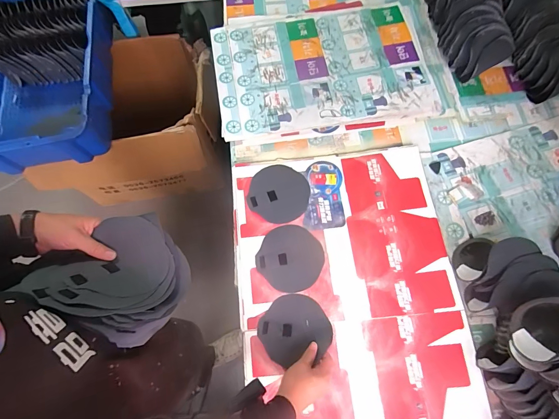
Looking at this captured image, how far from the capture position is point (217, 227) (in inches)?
64.35

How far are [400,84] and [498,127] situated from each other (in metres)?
0.285

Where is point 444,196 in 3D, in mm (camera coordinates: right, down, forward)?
(404, -31, 775)

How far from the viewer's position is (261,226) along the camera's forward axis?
2.421 ft

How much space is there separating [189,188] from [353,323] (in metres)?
1.101

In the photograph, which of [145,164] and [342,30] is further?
[145,164]

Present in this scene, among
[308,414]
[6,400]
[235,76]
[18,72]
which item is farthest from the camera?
[18,72]

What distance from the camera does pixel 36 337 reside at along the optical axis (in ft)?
0.962

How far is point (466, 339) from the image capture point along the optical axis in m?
0.654

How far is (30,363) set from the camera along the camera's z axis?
27.1cm

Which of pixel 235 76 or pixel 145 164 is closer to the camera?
pixel 235 76

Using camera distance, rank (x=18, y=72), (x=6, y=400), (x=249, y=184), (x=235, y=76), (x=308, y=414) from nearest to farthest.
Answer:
(x=6, y=400) → (x=308, y=414) → (x=249, y=184) → (x=235, y=76) → (x=18, y=72)

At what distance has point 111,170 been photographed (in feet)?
3.756

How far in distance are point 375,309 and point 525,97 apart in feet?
2.443

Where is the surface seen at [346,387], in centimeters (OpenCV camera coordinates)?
(13.4, 35.9, 63.1)

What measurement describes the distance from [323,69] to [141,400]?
35.47 inches

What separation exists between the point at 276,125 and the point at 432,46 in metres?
0.554

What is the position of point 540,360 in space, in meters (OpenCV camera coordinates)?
(0.419, 0.243, 0.508)

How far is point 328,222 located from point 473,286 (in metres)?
0.334

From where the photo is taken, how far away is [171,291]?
45.9cm

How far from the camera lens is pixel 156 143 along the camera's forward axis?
107.4 cm

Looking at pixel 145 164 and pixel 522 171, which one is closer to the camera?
pixel 522 171

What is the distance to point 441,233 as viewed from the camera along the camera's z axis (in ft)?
2.445
